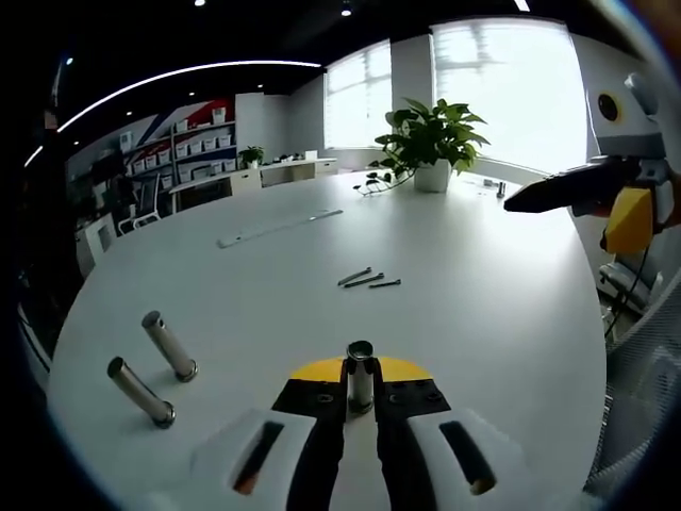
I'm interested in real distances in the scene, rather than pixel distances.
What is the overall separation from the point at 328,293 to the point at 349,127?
402.0cm

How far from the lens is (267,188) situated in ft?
2.981

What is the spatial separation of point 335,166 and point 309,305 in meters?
3.518

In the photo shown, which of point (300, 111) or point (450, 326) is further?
point (300, 111)

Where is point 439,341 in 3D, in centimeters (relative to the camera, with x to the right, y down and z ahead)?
(7.6, 7.3, 18.3)

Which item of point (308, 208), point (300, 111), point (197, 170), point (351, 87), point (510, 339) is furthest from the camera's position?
point (300, 111)

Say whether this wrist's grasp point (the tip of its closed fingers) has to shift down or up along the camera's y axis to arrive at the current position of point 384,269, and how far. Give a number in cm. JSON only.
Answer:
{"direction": "up", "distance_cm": 4.5}

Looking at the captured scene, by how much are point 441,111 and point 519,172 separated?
173.9cm

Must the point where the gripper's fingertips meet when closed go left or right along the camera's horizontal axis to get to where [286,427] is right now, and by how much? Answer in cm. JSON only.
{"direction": "left", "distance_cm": 2.4}

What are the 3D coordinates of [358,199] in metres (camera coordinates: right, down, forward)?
(0.007, -0.178, 0.652)

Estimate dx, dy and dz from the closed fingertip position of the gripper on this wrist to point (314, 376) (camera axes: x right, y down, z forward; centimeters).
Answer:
(-2.1, -0.9, -3.1)

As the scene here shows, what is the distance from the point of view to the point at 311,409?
0.206 ft

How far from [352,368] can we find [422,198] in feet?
2.135

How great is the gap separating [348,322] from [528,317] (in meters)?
0.203

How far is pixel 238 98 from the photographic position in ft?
12.362

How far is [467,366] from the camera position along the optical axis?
0.506 feet

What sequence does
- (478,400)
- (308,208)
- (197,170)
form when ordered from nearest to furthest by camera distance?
(478,400) → (308,208) → (197,170)

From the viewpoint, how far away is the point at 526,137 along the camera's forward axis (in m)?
1.498

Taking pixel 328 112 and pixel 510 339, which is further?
pixel 328 112

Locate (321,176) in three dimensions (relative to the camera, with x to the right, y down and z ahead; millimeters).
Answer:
(-526, -1296, 3308)

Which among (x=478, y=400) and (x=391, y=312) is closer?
(x=478, y=400)

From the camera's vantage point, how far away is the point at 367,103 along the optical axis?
3.005 meters

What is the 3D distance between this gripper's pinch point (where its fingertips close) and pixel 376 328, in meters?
0.088

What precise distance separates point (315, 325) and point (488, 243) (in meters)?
0.344

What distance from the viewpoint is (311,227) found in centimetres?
44.6

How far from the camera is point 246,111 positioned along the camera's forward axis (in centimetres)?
402.0

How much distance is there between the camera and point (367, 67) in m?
2.687
